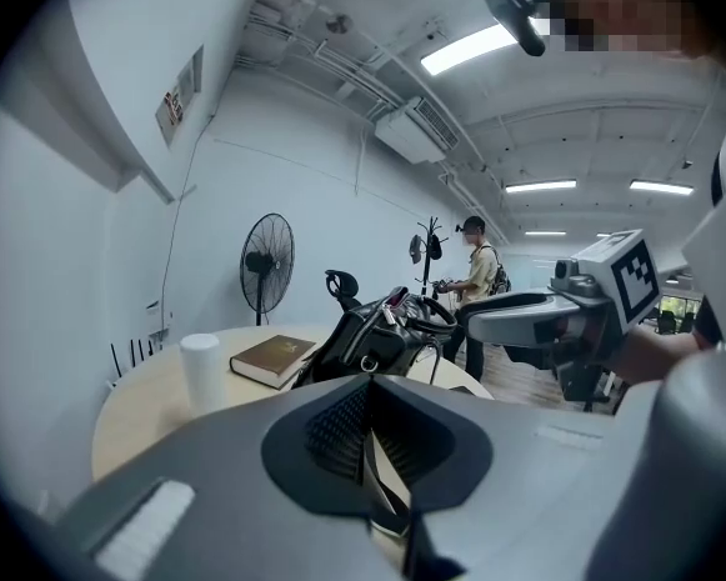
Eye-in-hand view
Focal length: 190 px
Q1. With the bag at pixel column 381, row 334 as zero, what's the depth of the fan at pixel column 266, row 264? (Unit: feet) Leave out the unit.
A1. 4

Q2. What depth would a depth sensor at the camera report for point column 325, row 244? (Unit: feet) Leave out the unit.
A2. 7

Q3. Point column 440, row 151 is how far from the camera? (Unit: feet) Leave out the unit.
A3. 7

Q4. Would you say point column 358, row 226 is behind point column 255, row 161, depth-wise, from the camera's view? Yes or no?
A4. Yes

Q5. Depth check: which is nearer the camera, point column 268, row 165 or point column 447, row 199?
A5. point column 268, row 165

